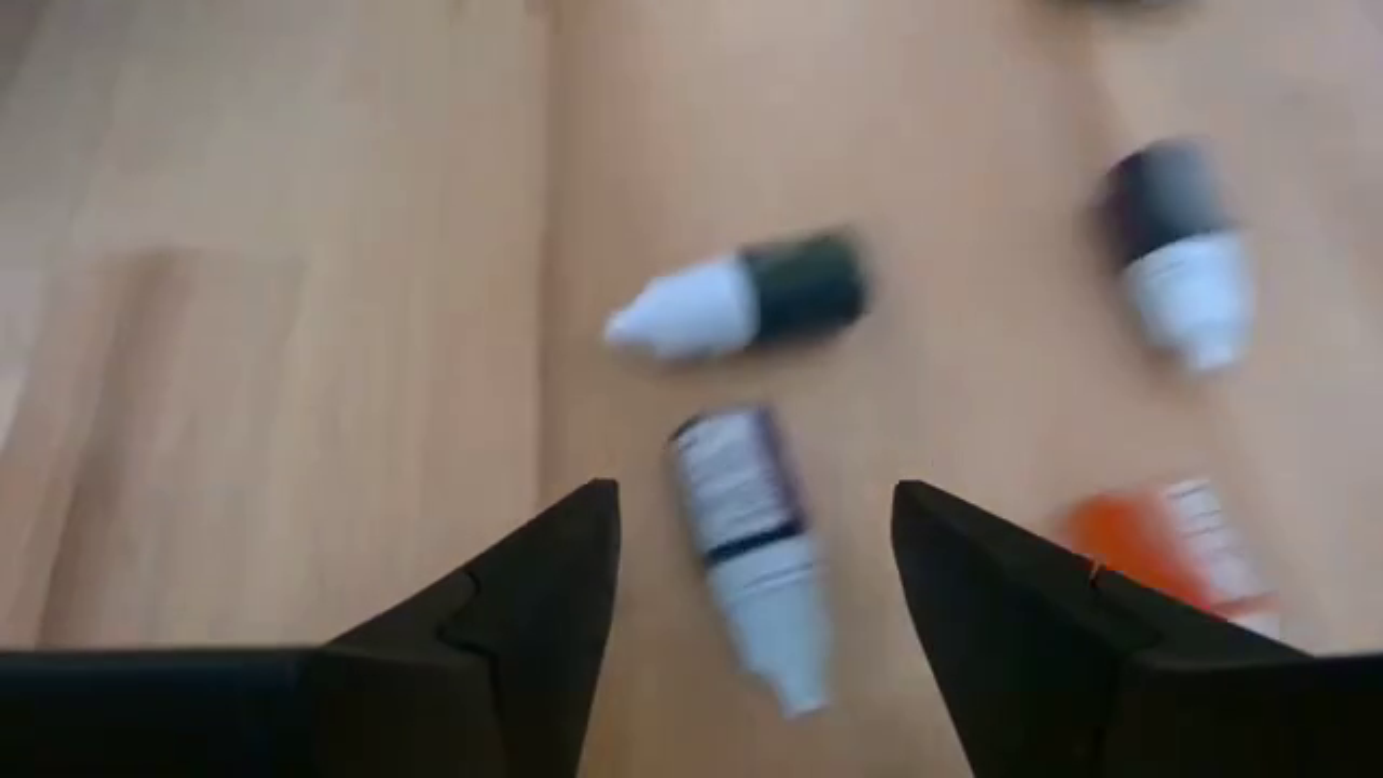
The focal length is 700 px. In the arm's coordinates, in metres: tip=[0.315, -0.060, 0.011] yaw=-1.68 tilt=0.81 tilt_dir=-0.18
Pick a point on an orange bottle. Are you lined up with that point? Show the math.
Orange bottle: at (1155, 532)
Where the gripper would land if lowered straight down: (760, 521)
Offset right in the image ≈ 0.067 m
Offset up in the image ≈ -0.001 m
Image right, in the arm's axes = (cos(yaw), sin(yaw)) = (cos(-1.68), sin(-1.68)) = (-0.109, -0.994)
Image up, in the arm's axes = (-sin(yaw), cos(yaw)) = (0.994, -0.109)
Move = offset right × image right + offset up × image up = 0.067 × (-0.109, -0.994) + (-0.001) × (0.994, -0.109) = (-0.008, -0.066) m
New position = tip + move = (0.315, -0.060) + (-0.008, -0.066) = (0.307, -0.126) m
Distance to move = √((-0.008)² + (-0.066)²) = 0.066 m
Lined up (within 0.02 m)? 0.066 ≥ 0.02, so no
